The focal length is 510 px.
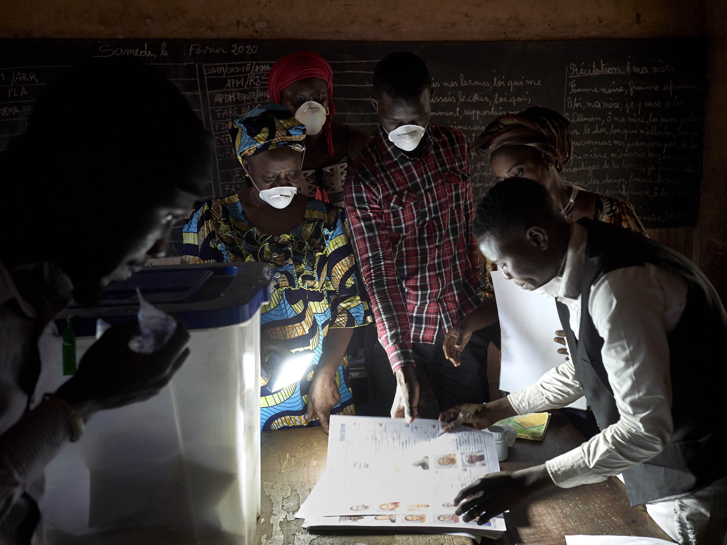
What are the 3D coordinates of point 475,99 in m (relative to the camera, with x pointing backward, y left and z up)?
(-2.82, -0.61, 0.95)

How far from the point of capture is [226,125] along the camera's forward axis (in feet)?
8.72

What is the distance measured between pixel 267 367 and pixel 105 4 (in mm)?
2177

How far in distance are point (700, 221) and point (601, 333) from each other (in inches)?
109

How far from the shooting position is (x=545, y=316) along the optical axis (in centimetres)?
145

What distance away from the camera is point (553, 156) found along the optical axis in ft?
5.04

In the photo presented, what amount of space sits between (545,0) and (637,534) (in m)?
2.74

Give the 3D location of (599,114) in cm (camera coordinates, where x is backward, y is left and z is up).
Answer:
(-294, -135, 90)

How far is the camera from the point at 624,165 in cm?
302

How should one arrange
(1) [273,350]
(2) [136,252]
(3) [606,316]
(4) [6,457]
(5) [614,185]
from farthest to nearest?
(5) [614,185] → (1) [273,350] → (3) [606,316] → (2) [136,252] → (4) [6,457]

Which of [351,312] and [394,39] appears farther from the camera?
[394,39]

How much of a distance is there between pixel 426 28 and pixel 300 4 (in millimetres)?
668

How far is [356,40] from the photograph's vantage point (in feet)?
8.76

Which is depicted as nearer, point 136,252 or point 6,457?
point 6,457

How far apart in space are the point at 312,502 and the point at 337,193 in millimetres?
1147

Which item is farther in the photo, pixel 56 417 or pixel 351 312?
pixel 351 312

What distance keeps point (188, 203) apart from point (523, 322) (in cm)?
112

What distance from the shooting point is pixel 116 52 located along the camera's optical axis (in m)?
2.49

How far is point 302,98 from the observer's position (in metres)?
1.86

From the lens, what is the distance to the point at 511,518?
99 cm

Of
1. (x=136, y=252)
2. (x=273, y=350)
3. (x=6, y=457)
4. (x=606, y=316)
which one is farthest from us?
(x=273, y=350)

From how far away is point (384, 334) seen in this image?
5.02 feet

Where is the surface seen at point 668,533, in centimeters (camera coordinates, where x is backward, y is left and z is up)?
(-104, -62, -53)
